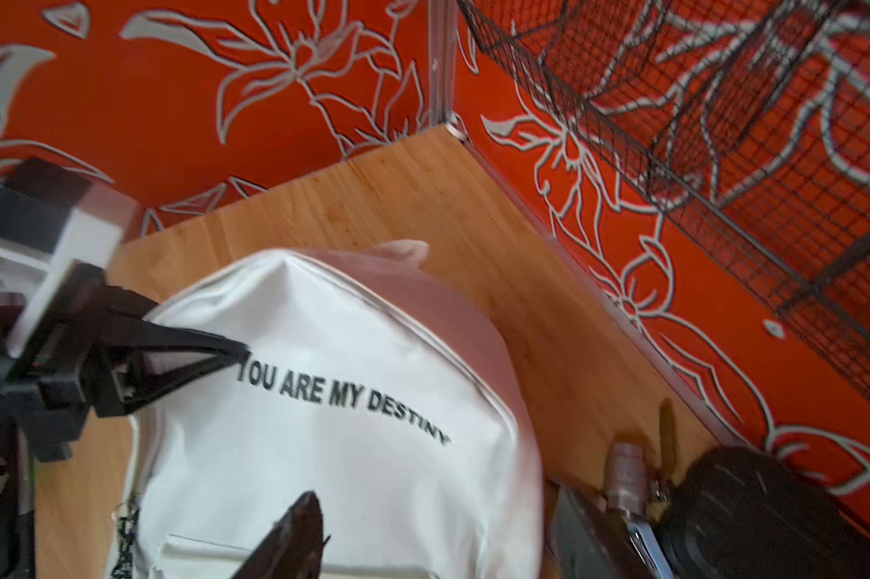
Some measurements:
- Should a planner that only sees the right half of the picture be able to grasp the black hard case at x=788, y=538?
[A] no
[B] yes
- [B] yes
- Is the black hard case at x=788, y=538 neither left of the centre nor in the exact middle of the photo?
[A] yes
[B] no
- [A] yes
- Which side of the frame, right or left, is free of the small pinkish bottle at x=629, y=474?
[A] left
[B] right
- [A] left
